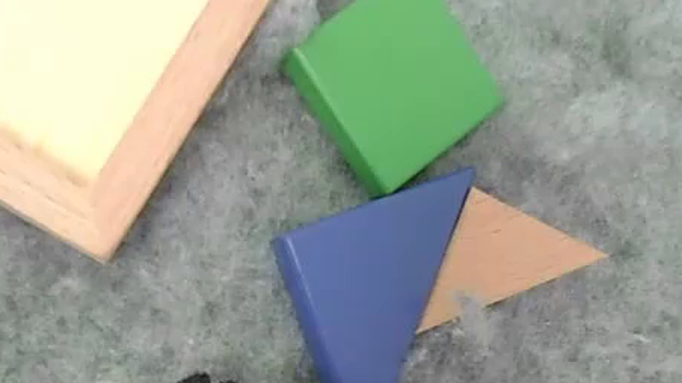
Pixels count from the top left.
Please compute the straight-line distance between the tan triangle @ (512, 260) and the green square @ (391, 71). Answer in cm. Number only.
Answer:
4.8
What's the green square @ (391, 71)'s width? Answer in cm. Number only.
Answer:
3.6
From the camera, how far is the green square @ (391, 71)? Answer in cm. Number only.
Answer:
14.3
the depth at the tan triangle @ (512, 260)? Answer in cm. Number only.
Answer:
14.7
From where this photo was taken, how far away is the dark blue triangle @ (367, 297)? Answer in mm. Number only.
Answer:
139
